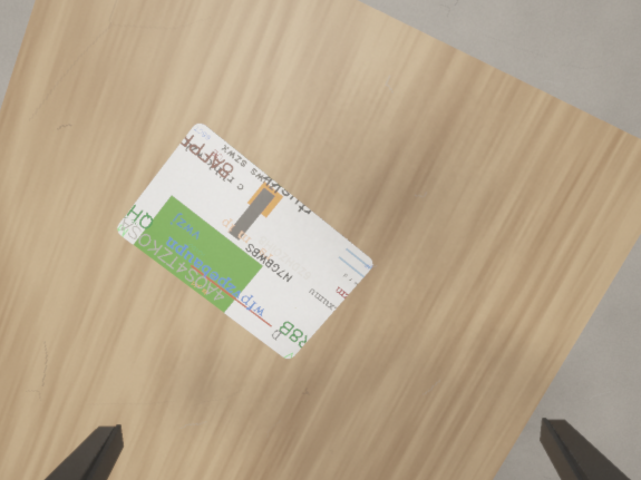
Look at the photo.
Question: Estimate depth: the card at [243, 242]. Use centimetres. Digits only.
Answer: 24.4

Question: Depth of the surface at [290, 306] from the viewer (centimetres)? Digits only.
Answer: 25.1

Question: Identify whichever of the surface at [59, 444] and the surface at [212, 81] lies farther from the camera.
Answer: surface at [59, 444]

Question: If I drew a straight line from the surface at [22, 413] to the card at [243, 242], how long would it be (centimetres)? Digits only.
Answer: 12.0

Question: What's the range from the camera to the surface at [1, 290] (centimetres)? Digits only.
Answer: 25.0

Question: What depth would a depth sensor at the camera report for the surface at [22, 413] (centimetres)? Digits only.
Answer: 26.3

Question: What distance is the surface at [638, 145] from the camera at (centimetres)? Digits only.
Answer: 23.6

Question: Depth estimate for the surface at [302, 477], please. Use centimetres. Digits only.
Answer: 27.0

